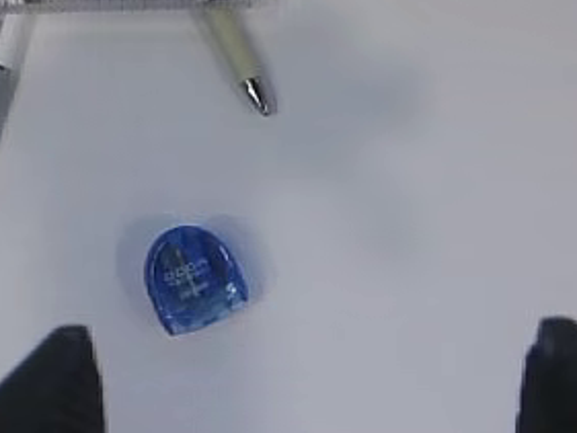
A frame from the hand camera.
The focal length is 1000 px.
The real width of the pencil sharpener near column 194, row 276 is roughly four centimetres.
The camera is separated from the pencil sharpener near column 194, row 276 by forty centimetres.
